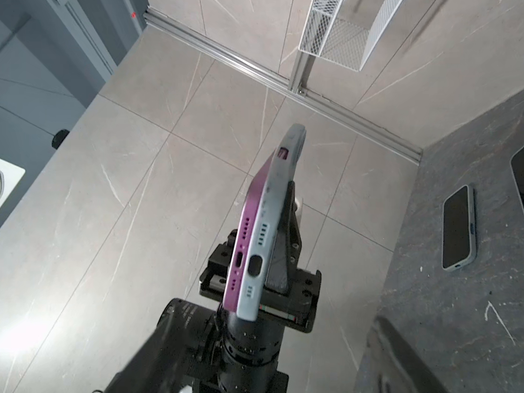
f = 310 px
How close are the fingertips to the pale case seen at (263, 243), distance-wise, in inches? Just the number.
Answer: 1.9
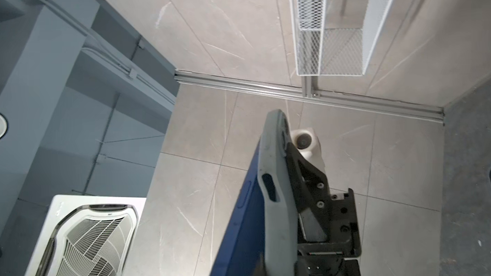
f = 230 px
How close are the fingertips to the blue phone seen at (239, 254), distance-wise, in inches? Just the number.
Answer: 0.7
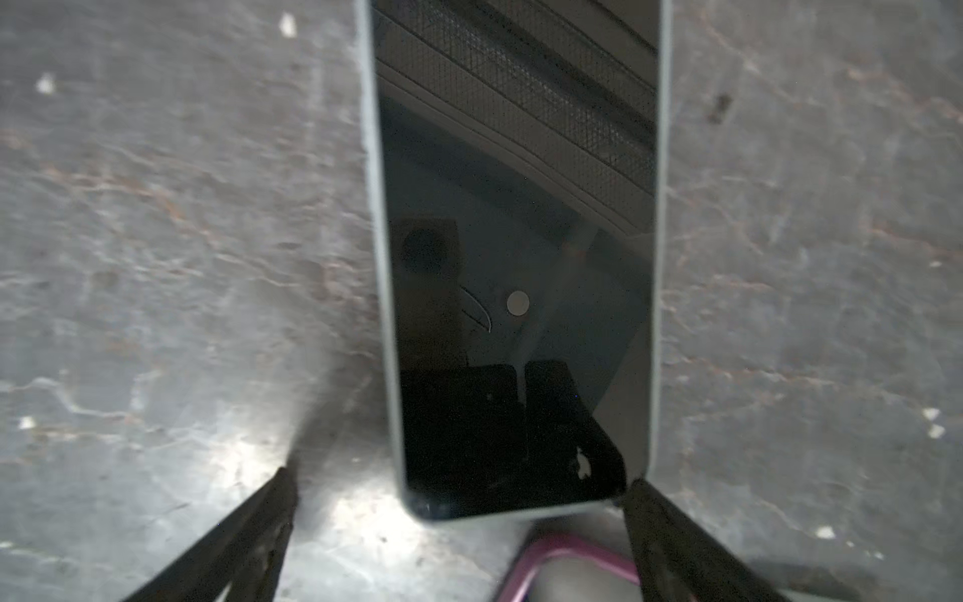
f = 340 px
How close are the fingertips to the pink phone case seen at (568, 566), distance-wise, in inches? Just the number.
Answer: 1.7
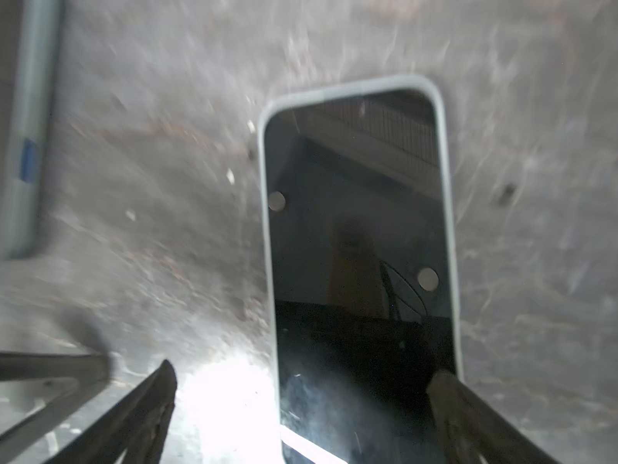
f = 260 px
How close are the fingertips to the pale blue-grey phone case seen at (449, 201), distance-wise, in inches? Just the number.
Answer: 3.6
